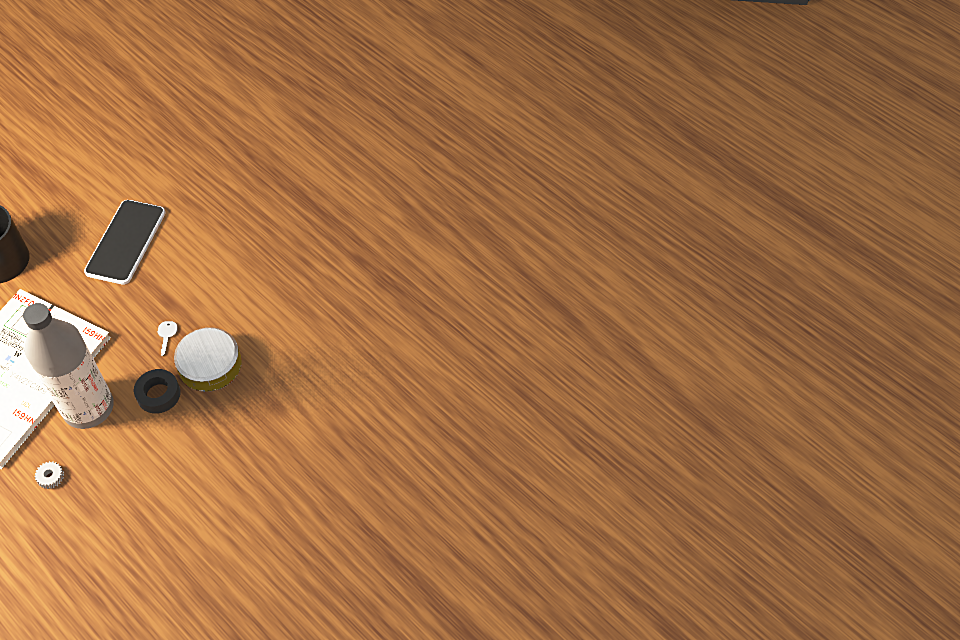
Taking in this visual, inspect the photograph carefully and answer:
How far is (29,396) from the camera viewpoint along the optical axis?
157.0 centimetres

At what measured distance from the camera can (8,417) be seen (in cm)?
155.3

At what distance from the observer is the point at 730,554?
1.459m

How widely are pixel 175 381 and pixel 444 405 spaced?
1.174ft

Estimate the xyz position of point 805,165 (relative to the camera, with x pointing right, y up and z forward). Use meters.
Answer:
(0.495, 0.235, 1.807)

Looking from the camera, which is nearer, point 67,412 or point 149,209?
point 67,412

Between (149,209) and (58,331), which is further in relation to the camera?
(149,209)

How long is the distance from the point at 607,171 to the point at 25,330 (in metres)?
0.867

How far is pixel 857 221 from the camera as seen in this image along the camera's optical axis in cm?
174.7

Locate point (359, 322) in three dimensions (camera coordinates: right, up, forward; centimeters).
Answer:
(-16.7, -0.3, 165.0)

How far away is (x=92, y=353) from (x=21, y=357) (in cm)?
9.3

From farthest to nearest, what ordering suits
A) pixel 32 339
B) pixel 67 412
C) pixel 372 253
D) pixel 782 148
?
pixel 782 148 → pixel 372 253 → pixel 67 412 → pixel 32 339

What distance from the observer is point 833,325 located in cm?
164.6

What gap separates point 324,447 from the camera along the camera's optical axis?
154.2 centimetres

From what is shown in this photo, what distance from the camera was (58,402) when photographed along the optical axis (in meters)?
1.505

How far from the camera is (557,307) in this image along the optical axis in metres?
1.663

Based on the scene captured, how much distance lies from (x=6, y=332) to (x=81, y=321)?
3.97 inches
